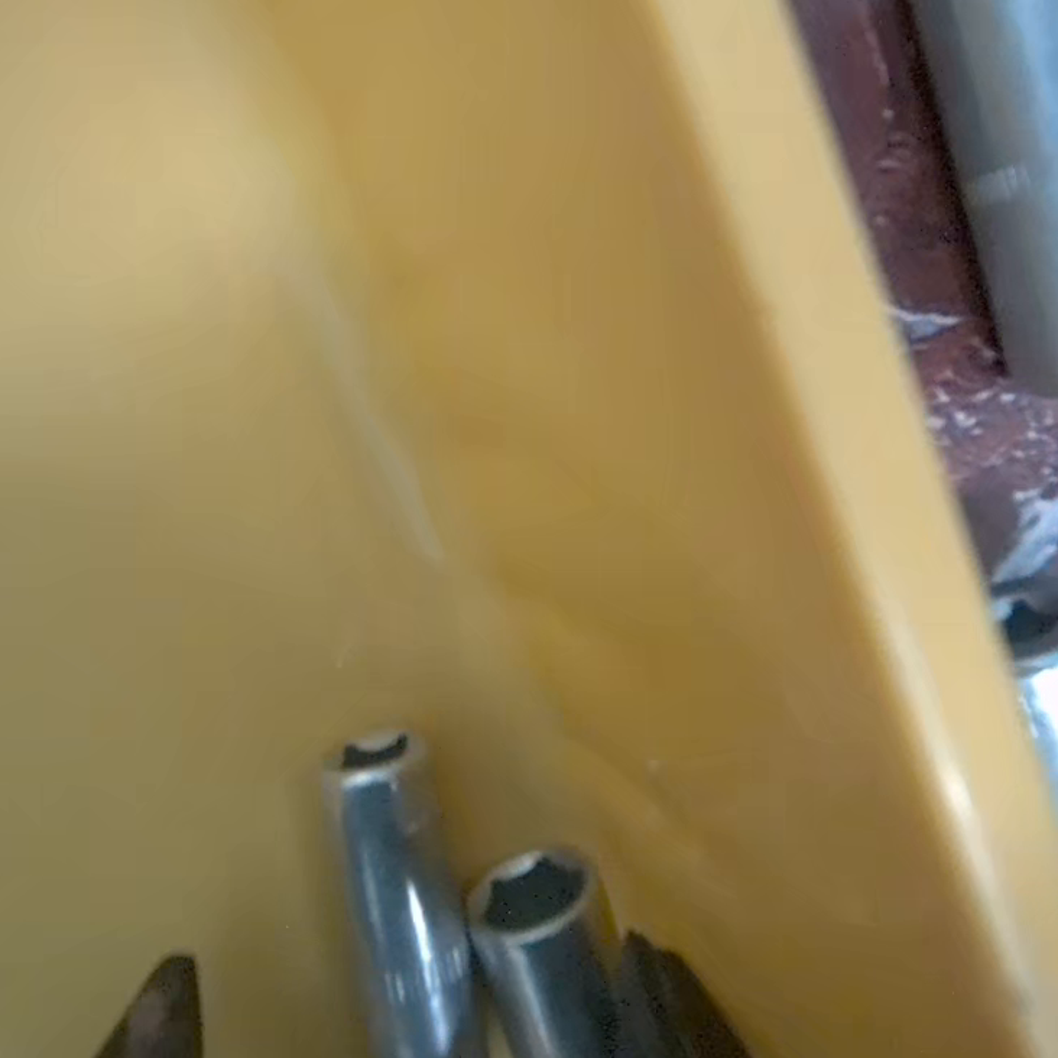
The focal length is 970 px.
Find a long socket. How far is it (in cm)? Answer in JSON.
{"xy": [418, 986], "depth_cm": 9.4}
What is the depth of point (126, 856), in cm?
10.1
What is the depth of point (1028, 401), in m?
0.119
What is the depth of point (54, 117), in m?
0.095
